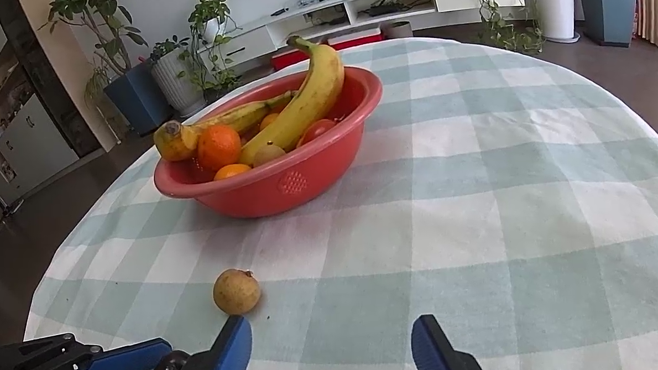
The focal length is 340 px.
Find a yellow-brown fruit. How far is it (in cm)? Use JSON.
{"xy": [236, 290], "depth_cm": 18.3}
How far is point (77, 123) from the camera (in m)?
2.404
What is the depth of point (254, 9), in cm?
186.9
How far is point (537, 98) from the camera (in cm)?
25.5
